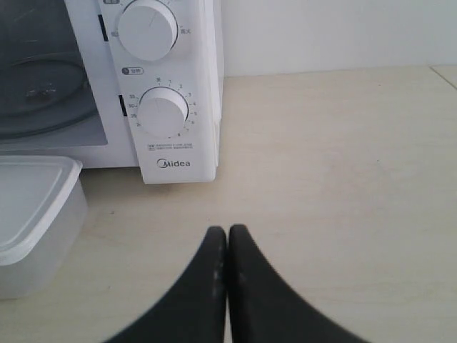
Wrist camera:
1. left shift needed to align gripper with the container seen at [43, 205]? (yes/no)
yes
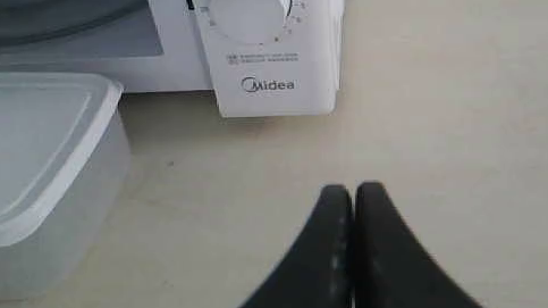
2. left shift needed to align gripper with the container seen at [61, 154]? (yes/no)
yes
